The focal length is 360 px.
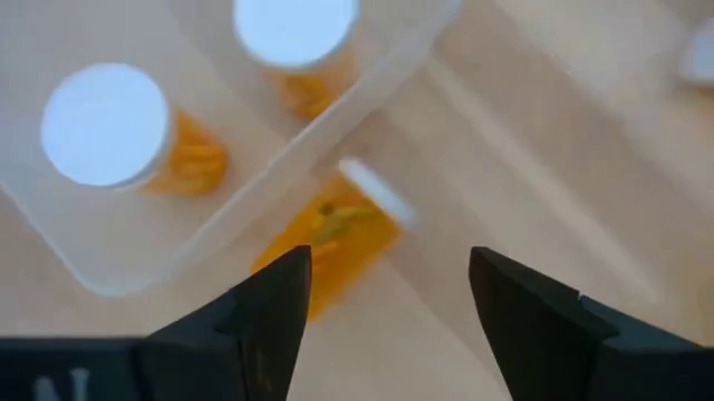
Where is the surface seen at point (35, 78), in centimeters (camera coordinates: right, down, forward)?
(-17.6, -6.7, 19.6)

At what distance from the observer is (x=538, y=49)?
19.2cm

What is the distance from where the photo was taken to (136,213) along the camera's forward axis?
0.613ft

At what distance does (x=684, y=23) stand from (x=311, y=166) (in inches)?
8.37

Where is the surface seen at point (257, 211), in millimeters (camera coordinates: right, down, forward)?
(-50, 6, 185)

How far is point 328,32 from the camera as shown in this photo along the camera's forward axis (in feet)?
0.412

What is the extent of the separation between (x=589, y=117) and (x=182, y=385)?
0.215 metres

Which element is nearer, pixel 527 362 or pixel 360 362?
pixel 527 362

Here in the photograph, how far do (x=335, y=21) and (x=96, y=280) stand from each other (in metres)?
0.174

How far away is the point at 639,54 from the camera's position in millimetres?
190

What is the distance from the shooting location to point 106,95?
0.384 feet

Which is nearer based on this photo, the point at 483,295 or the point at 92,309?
the point at 483,295

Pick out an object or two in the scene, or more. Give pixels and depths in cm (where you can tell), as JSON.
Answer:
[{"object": "clear bin", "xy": [336, 111]}, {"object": "orange bottle", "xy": [329, 235], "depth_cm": 15.9}]

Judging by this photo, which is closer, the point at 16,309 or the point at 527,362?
the point at 527,362

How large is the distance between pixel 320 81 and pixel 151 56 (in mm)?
114

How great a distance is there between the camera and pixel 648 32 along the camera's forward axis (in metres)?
0.192

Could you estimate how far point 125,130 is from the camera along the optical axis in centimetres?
11.6

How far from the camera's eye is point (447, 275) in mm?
181
